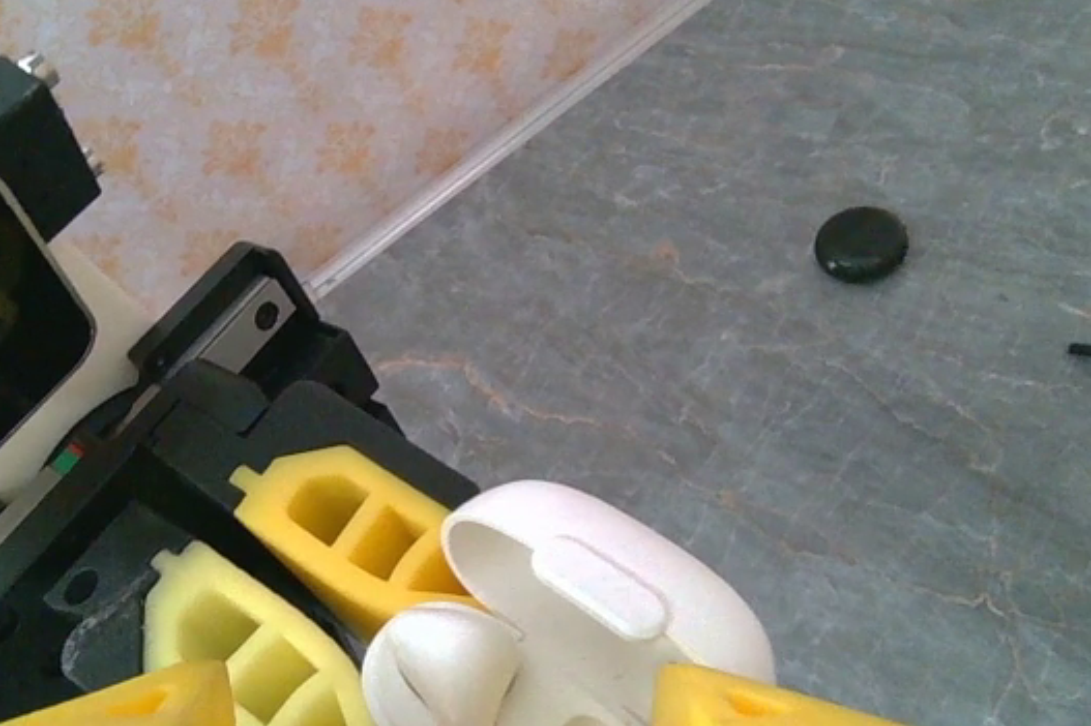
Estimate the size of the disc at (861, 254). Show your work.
Real span ~ 4.7 cm
Opposite edges: (861, 207), (861, 284)
Apparent span = 284 - 207 = 77 px
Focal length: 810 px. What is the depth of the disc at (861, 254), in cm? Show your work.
Depth = focal length * real span / apparent span = 810 * 4.7 / 77 = 49.4 cm
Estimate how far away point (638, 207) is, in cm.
56.5
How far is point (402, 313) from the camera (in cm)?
60.4
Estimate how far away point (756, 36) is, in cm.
60.1
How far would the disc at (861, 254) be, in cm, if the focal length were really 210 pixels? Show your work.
Depth = focal length * real span / apparent span = 210 * 4.7 / 77 = 12.8 cm
